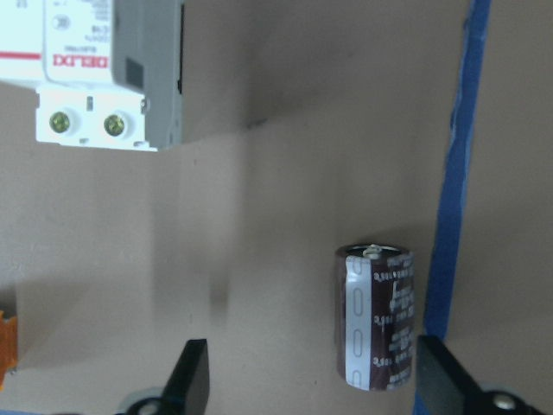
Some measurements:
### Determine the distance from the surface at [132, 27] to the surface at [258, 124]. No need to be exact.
7 cm

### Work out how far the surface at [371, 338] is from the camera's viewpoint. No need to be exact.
15 cm

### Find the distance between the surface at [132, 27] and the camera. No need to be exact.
11 cm

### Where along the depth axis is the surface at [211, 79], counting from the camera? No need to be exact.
17 cm

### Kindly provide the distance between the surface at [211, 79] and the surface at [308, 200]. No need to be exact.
6 cm

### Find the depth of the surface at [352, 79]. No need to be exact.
16 cm

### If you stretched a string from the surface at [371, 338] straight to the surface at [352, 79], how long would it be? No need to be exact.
10 cm

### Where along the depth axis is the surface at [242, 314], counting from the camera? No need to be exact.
18 cm

